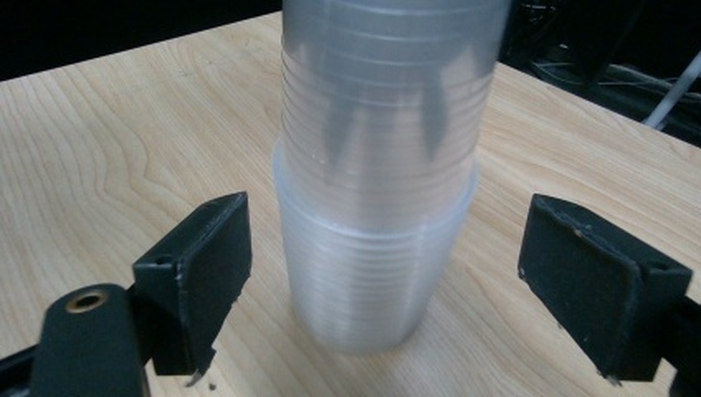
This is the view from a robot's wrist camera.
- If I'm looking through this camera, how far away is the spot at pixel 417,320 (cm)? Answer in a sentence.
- The camera is 16.7 centimeters from the spot at pixel 417,320.
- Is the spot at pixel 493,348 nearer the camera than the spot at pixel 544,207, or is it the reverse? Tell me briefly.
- Should be the spot at pixel 544,207.
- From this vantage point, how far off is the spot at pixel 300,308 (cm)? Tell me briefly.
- Roughly 16.4 centimeters from the viewpoint.
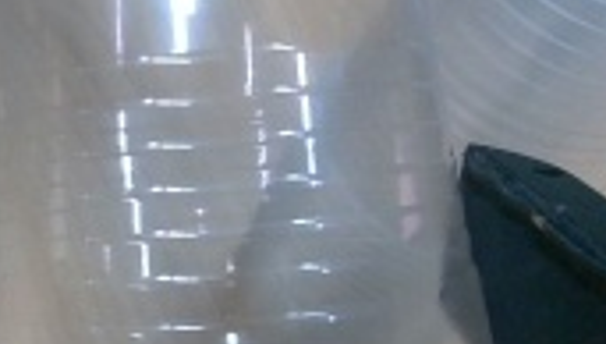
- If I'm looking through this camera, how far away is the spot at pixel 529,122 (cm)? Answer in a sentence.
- The camera is 14.9 centimeters from the spot at pixel 529,122.
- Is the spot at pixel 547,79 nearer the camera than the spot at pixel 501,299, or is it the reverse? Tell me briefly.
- Should be the spot at pixel 501,299.
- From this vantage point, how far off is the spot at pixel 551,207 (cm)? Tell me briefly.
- Roughly 8.7 centimeters from the viewpoint.
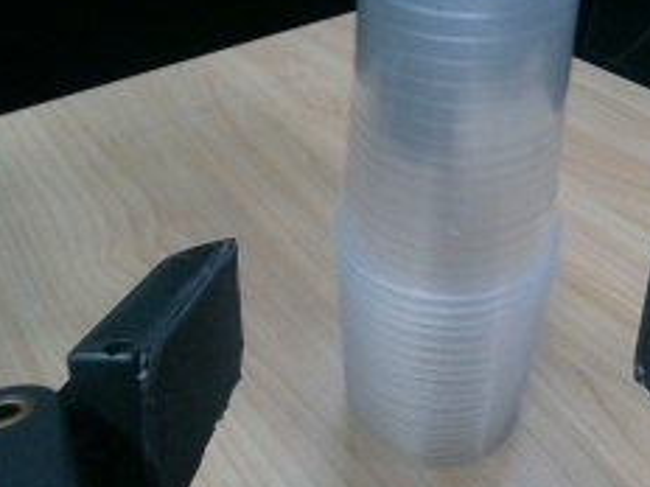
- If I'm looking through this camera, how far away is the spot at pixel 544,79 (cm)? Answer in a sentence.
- The camera is 13.5 centimeters from the spot at pixel 544,79.
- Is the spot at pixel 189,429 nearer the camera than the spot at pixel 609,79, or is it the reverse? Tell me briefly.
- Should be the spot at pixel 189,429.
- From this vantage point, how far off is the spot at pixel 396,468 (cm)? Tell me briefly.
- Roughly 22.3 centimeters from the viewpoint.
